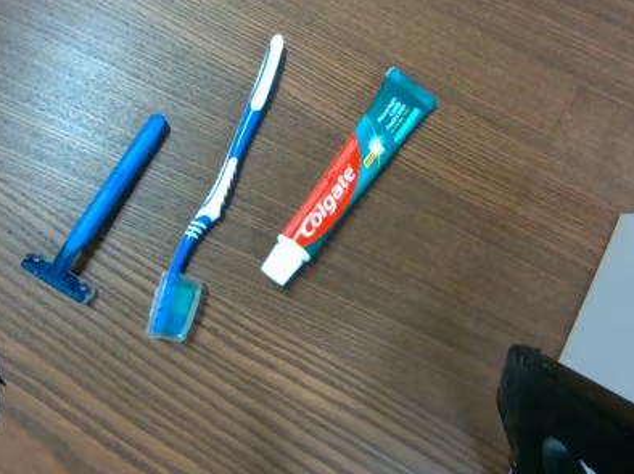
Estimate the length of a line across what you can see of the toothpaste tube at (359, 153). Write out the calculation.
True span ≈ 14.4 cm
Edges: (264, 271), (416, 83)
Span in pixels = √((416 - 264)² + (271 - 83)²) = 242 px
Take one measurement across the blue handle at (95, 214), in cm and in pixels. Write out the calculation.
True span ≈ 10.5 cm
Edges: (55, 274), (163, 117)
Span in pixels = √((163 - 55)² + (274 - 117)²) = 191 px
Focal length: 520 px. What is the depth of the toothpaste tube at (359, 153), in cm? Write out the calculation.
Depth = focal length × true span / span in pixels = 520 × 14.4 / 242 = 30.9 cm
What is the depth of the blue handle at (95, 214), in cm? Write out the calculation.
Depth = focal length × true span / span in pixels = 520 × 10.5 / 191 = 28.6 cm
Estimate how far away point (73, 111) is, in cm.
30.7
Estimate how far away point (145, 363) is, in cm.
29.2
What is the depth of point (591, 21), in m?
0.329
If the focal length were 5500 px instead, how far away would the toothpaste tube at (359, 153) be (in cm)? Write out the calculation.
Depth = focal length × true span / span in pixels = 5500 × 14.4 / 242 = 327.3 cm
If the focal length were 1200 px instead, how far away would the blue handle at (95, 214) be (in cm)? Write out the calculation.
Depth = focal length × true span / span in pixels = 1200 × 10.5 / 191 = 66.0 cm
